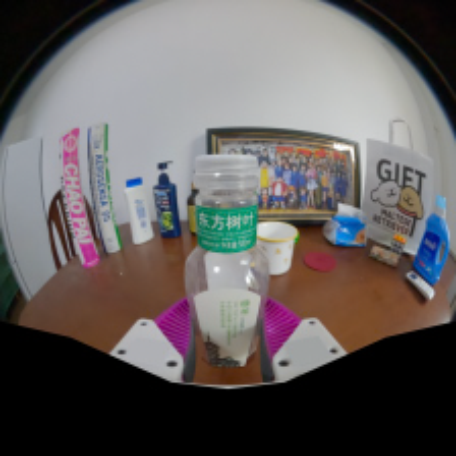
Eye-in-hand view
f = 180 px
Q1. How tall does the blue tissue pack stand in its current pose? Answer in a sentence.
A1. It stands 9.6 centimetres high.

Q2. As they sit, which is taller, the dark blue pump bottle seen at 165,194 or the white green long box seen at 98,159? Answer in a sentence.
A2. The white green long box is taller.

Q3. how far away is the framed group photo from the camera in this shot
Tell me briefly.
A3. Somewhere near 57.2 centimetres.

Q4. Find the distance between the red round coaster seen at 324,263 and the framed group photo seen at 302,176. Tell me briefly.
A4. Around 33.0 centimetres.

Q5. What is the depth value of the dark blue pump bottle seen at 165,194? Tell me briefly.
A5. Around 49.3 centimetres.

